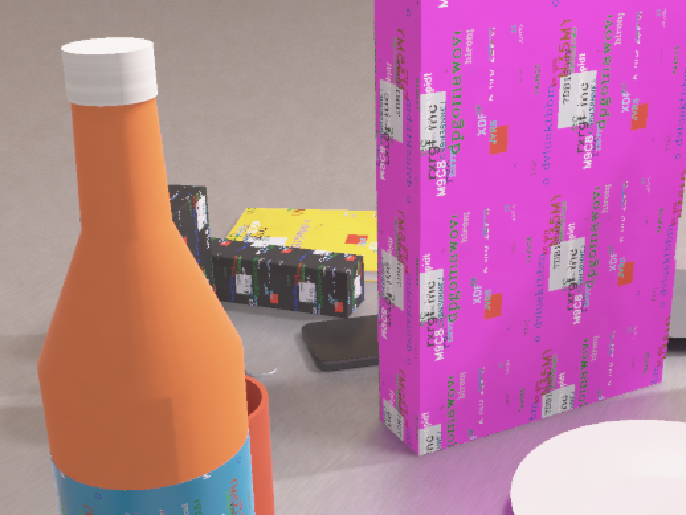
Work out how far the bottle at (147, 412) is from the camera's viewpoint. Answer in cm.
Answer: 37.4
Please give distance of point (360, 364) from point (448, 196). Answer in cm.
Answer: 21.0
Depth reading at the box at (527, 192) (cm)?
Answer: 64.7
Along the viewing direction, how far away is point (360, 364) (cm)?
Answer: 79.1
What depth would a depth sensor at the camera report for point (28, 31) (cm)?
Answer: 220.9
